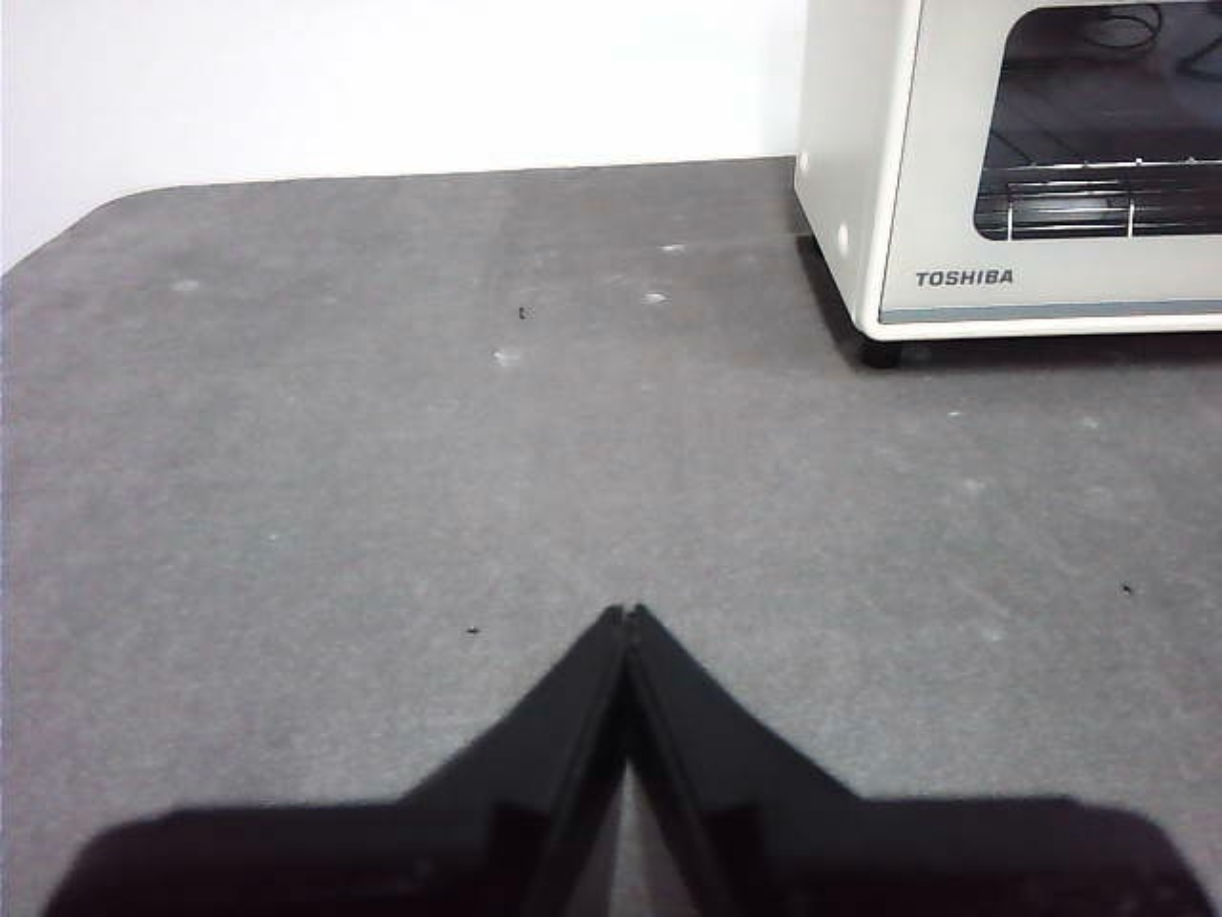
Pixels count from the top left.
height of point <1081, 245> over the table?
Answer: about 2.5in
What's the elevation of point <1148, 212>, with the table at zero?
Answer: about 3.0in
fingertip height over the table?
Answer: about 4.4in
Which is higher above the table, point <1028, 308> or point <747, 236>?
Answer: point <1028, 308>
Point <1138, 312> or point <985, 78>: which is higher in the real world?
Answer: point <985, 78>
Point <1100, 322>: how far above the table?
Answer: about 1.2in
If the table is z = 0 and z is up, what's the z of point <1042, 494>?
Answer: about 0.0in
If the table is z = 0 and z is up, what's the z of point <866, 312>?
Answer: about 1.4in
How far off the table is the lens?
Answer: about 8.1in
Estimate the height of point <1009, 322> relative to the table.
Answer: about 1.2in
